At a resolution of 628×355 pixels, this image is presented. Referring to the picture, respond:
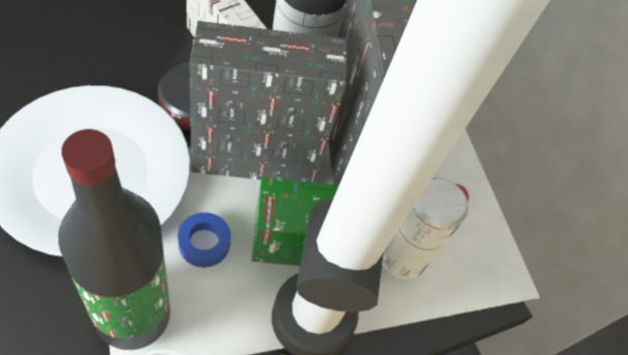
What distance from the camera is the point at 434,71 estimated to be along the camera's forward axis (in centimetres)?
28.8

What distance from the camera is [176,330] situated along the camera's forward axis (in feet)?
2.05

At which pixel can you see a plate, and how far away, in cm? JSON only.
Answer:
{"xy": [39, 173], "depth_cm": 68.3}

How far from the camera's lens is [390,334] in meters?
0.66

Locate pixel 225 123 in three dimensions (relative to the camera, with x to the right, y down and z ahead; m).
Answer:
(-0.089, -0.055, 0.634)

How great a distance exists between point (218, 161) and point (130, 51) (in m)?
0.22

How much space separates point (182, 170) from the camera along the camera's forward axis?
2.281 feet

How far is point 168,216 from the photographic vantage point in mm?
662

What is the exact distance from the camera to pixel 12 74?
75.2cm

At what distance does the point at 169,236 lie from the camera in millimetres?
675

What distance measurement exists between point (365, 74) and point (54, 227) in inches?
14.05

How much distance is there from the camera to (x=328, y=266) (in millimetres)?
476

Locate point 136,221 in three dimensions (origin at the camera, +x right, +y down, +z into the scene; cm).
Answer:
(-12.5, 3.1, 44.1)

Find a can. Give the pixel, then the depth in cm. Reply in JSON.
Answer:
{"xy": [426, 229], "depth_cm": 59.1}

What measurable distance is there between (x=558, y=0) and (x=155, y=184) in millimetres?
676

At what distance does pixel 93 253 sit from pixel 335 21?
0.38 meters

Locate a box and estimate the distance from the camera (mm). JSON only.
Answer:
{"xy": [263, 101], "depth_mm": 602}
